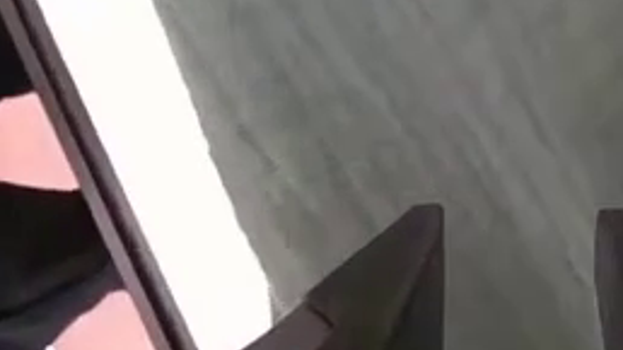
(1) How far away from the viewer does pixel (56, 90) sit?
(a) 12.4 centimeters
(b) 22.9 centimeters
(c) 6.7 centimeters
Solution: (b) 22.9 centimeters
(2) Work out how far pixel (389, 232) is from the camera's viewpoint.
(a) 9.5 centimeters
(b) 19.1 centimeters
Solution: (a) 9.5 centimeters
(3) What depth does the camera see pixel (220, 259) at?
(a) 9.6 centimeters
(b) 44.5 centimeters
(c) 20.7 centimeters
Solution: (c) 20.7 centimeters
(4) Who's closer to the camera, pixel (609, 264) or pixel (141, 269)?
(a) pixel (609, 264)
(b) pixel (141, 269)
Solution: (a) pixel (609, 264)
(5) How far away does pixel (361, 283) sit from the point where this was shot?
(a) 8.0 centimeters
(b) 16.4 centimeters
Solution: (a) 8.0 centimeters
